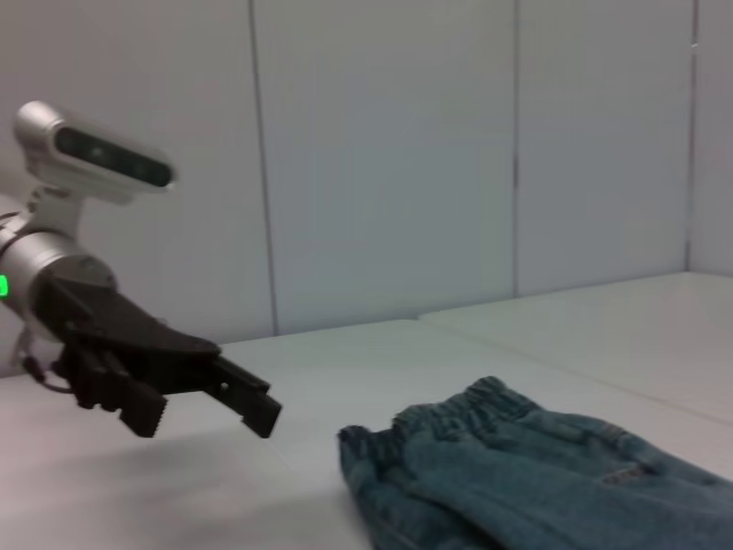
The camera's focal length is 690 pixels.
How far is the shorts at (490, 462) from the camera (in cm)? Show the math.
Real span ~ 22.9 cm
Edge pixels: (340, 462), (690, 462)
Apparent span = 690 - 340 = 350 px
Distance from the camera = focal length * real span / apparent span = 690 * 22.9 / 350 = 45.1 cm
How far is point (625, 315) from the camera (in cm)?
92.7
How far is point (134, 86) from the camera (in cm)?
73.9
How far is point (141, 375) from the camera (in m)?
0.383
